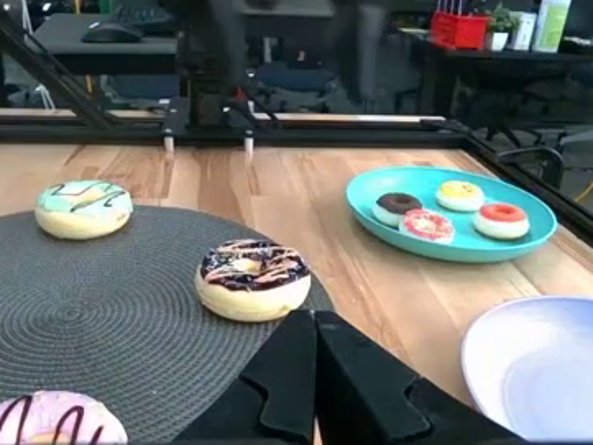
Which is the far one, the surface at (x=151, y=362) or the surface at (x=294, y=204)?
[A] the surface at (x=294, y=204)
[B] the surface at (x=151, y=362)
A
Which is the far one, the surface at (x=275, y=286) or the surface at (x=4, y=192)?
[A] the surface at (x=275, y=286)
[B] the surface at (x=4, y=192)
B
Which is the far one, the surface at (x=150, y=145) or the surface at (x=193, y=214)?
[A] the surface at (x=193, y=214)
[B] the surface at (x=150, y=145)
B
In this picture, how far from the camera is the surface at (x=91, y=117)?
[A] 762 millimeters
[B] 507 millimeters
A
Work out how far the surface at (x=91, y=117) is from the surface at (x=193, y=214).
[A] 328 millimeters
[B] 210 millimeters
A
